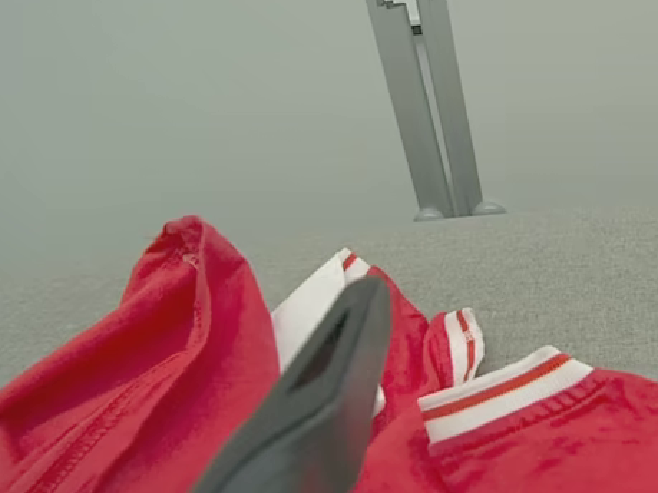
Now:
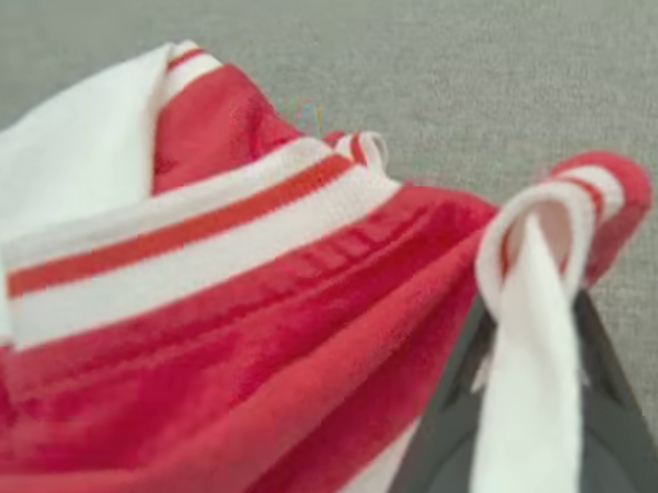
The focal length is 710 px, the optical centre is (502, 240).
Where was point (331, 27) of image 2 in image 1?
[424, 268]
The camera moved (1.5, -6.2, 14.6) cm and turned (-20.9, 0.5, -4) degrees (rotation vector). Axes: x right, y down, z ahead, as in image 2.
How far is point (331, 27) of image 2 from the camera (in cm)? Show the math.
Match in image 1: (424, 268)
Lens distortion: small
Without the rotation = (424, 268) rotated by (20.9, -0.5, 4) degrees = (421, -6)
Parallax in x = 421 - 331 = 90 px
Pixels from centre = 421 - 502 = -81 px
Depth = (focal length * move right - pixels from centre * move ahead) / parallax = (710 * 1.5 - (-81) * 14.6) / 90 = (1065 - (-1182.6)) / 90 = 2247.6 / 90 = 25.0 cm
